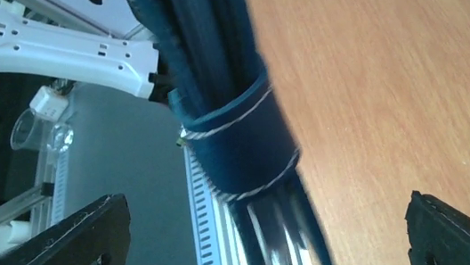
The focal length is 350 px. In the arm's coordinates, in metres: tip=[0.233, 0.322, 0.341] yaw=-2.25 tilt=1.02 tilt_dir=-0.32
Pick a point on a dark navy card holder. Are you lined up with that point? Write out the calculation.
Dark navy card holder: at (206, 56)
Going straight down, the gripper lands at: (267, 213)
Error right in the image ≈ 0.010 m, ignoring height (the point only appears left of the landing spot because of the viewpoint)
Error up in the image ≈ 0.025 m
Image right, in the arm's axes = (cos(yaw), sin(yaw)) = (cos(-2.25), sin(-2.25)) = (-0.628, -0.778)
Image up, in the arm's axes = (-sin(yaw), cos(yaw)) = (0.778, -0.628)
Move = error right · image right + error up · image up = 0.010 · (-0.628, -0.778) + 0.025 · (0.778, -0.628) = (0.013, -0.023) m
New position = tip + move = (0.233, 0.322) + (0.013, -0.023) = (0.246, 0.299) m
Length of the move = √(0.013² + (-0.023)²) = 0.026 m
Lined up (within 0.02 m)? 0.026 ≥ 0.02, so no
